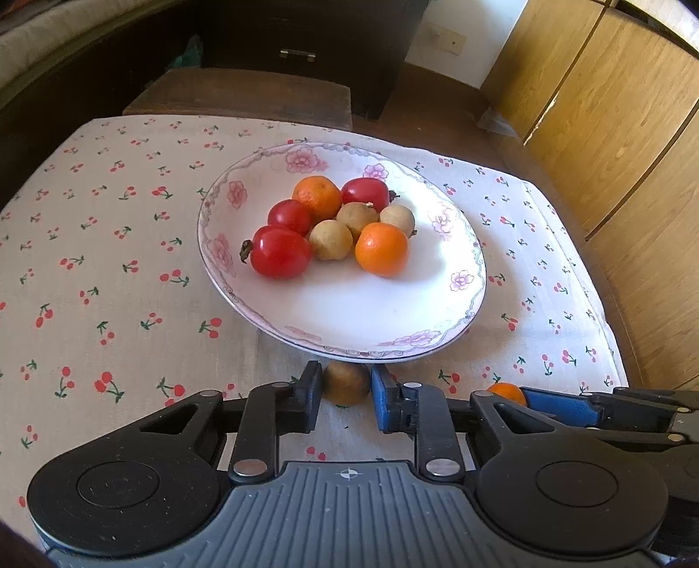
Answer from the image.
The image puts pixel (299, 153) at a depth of 23.4 cm.
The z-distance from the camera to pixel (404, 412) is 10.1 cm.
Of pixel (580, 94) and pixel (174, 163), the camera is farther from pixel (580, 94).
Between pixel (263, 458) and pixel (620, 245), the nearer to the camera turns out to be pixel (263, 458).
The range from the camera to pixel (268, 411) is 8.6 cm.
